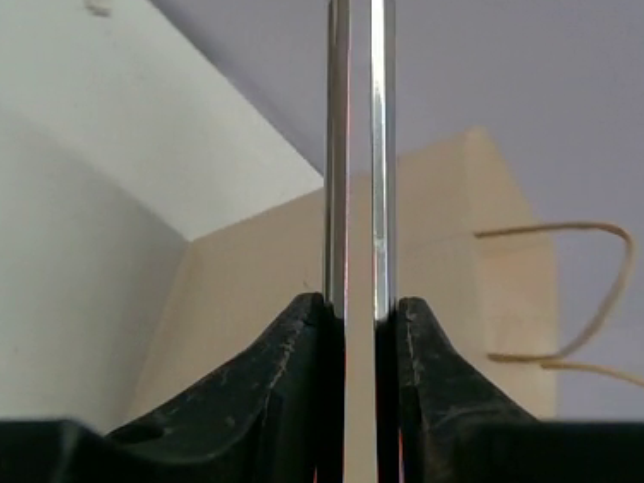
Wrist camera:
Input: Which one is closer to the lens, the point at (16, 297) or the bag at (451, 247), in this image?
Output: bag at (451, 247)
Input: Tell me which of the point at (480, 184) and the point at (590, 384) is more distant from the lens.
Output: point at (590, 384)
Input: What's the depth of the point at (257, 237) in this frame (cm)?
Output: 56.1
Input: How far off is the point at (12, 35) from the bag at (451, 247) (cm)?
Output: 37.0
